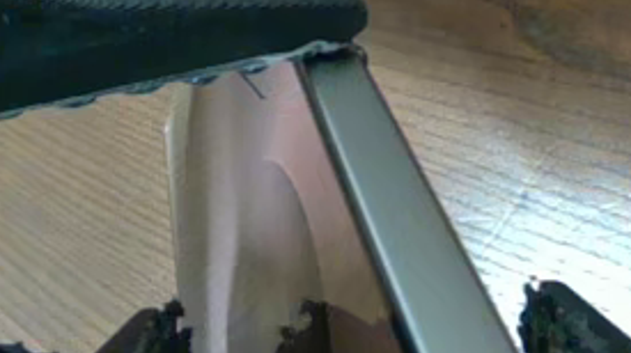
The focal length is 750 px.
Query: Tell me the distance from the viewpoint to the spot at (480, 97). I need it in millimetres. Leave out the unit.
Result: 198
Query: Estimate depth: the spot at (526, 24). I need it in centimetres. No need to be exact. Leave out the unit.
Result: 19
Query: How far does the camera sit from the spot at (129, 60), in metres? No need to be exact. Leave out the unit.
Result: 0.07
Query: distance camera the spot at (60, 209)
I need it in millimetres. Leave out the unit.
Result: 302
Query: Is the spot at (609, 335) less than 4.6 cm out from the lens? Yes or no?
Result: no
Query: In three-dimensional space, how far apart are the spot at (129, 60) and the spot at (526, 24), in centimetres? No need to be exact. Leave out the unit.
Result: 15
